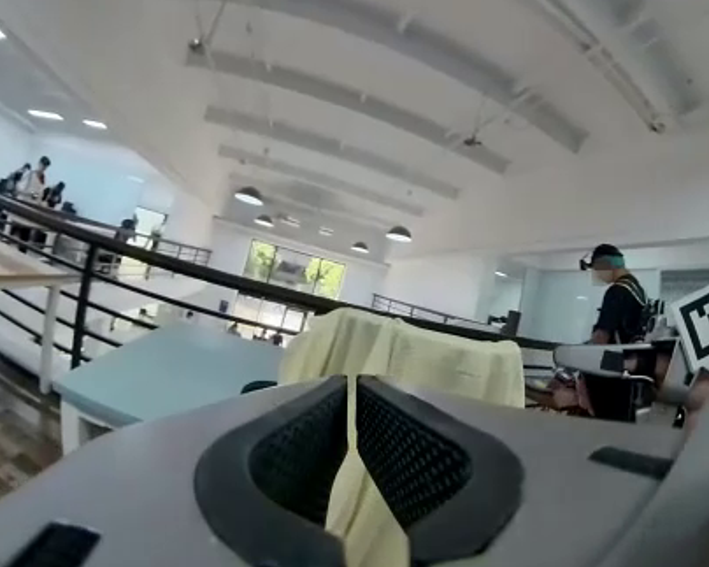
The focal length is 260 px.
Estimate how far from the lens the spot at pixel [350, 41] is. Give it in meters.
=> 2.450 meters
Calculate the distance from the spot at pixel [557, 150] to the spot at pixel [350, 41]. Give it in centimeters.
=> 346.2 centimeters
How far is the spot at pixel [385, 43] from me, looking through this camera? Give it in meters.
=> 2.147 meters
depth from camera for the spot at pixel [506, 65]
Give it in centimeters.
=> 215.4 centimeters
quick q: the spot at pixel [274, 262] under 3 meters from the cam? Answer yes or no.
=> no
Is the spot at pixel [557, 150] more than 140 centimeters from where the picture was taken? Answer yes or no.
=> yes
